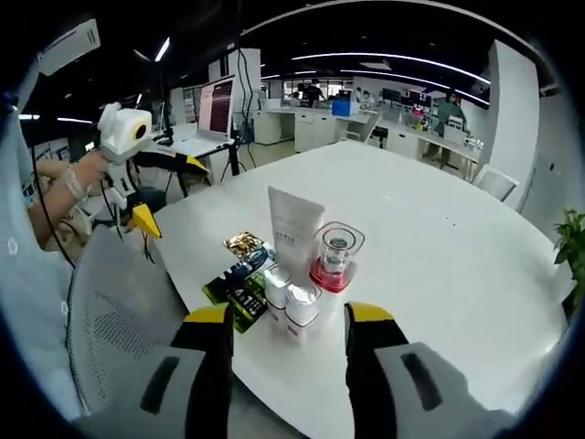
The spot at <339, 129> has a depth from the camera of 2.49 m.
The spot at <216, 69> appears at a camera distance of 3.37 m.
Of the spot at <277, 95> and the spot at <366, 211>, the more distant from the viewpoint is the spot at <277, 95>.
